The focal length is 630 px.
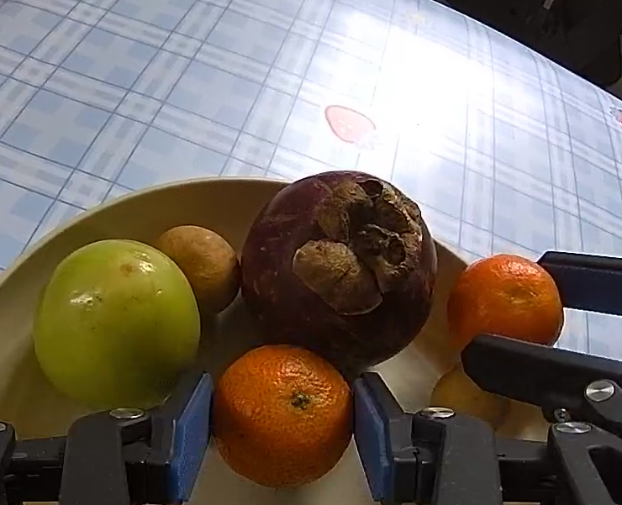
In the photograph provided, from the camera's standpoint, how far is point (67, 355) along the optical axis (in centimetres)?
14.4

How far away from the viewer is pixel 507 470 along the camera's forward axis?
0.094 metres

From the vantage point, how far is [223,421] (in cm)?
13.5

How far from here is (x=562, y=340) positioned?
248 millimetres

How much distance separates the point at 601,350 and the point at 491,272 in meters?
0.104

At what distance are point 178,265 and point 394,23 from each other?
9.21 inches

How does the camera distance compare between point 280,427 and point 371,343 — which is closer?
point 280,427

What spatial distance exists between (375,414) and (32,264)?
0.103 metres

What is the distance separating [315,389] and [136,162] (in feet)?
0.439

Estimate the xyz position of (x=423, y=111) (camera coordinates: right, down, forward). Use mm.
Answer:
(56, -70, 306)

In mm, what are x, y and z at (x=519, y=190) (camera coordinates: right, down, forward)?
(101, -30, 294)

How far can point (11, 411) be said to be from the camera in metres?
0.152

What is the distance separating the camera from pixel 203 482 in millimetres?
168

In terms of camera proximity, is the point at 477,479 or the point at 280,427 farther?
the point at 280,427

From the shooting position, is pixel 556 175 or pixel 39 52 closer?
pixel 39 52

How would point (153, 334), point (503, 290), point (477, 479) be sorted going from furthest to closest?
point (503, 290) → point (153, 334) → point (477, 479)

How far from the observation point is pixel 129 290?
15.0 cm

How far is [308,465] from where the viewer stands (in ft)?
0.438

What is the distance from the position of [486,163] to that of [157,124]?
156mm

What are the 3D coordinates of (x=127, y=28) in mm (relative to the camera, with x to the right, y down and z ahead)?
(-86, -106, 277)

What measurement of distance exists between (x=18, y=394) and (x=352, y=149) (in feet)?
0.568

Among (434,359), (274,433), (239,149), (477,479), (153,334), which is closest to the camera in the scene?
(477,479)

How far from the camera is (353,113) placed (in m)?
0.287
